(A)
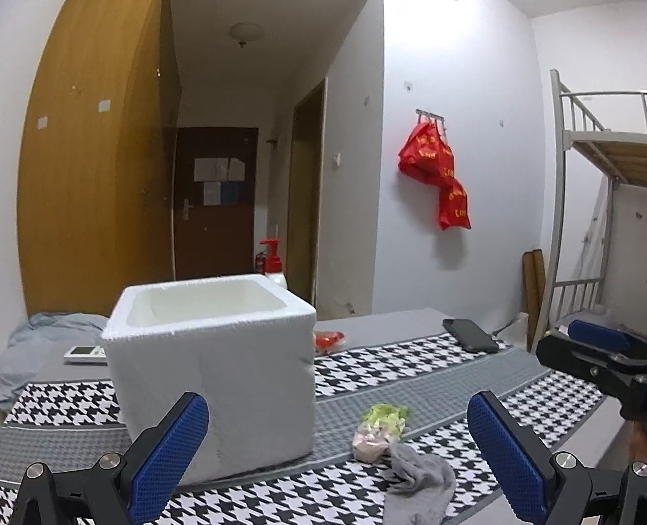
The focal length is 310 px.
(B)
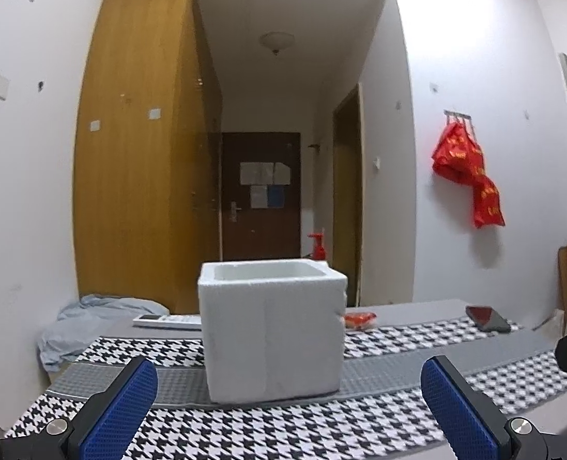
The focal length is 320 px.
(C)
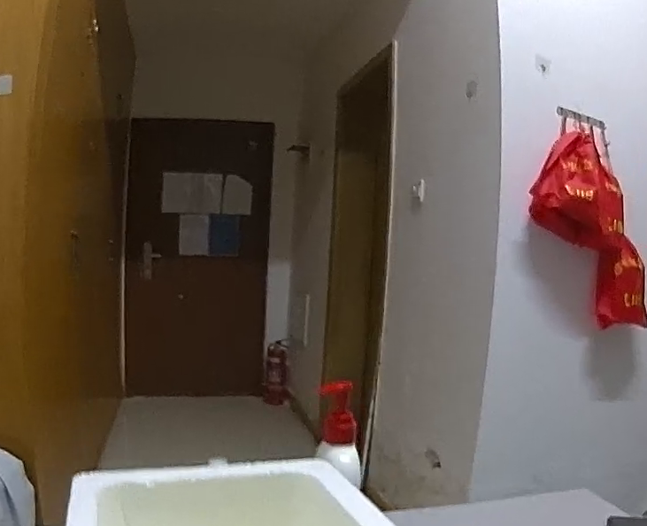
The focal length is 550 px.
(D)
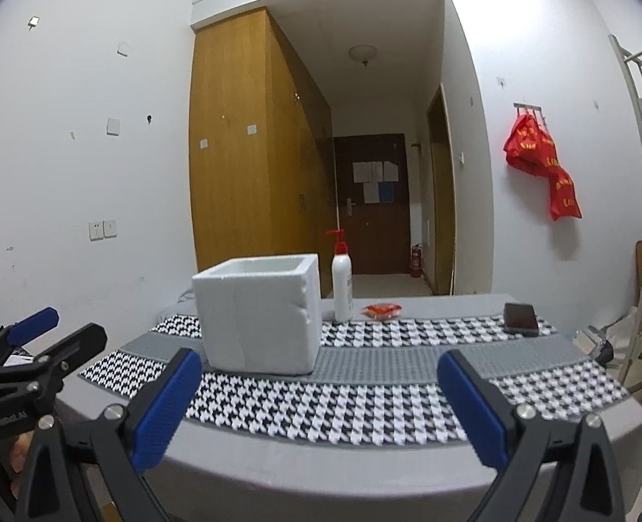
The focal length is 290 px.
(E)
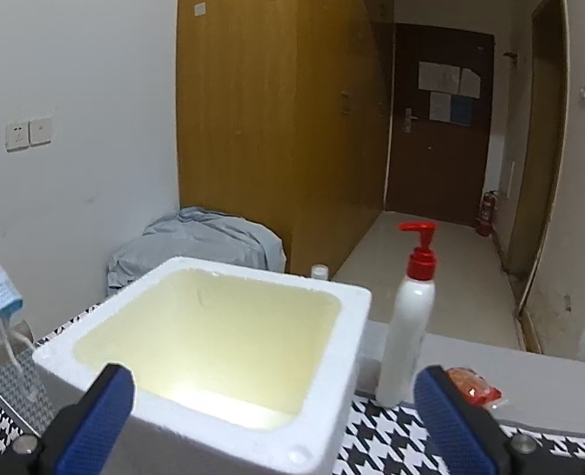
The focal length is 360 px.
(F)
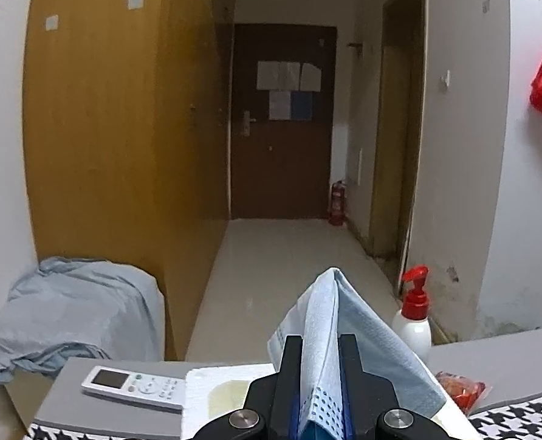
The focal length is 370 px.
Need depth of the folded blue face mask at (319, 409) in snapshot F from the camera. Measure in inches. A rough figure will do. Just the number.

3

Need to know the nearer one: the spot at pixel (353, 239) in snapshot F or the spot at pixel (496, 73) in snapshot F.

spot at pixel (496, 73) in snapshot F

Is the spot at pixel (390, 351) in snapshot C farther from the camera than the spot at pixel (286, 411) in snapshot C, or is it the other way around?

spot at pixel (286, 411) in snapshot C

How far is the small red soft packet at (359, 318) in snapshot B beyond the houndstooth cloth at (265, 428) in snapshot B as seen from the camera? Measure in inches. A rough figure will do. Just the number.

13

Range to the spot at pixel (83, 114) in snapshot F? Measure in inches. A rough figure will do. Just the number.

49

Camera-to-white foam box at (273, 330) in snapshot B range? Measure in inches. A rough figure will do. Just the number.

14

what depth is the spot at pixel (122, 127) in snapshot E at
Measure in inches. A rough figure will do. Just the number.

50

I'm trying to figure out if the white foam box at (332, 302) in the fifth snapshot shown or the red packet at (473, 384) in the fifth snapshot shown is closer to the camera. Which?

white foam box

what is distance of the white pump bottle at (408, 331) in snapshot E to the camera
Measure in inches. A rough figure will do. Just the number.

13

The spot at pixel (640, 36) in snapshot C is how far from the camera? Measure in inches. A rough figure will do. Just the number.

66

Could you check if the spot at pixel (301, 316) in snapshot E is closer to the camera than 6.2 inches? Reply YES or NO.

NO

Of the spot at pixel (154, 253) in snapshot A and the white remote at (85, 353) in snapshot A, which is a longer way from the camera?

spot at pixel (154, 253) in snapshot A

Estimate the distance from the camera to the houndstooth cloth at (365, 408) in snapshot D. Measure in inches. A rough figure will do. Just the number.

13

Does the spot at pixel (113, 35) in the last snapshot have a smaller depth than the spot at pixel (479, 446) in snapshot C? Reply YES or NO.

YES

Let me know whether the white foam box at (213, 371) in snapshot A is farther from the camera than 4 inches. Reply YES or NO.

YES

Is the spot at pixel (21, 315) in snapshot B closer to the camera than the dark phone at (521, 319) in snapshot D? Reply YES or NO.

NO

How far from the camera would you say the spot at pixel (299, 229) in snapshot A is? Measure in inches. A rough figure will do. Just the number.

118

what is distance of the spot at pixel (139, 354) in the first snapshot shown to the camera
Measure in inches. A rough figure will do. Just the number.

8

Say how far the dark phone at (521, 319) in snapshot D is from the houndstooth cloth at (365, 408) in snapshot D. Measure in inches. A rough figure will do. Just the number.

16

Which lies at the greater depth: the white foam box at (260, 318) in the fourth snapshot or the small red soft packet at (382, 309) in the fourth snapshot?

small red soft packet

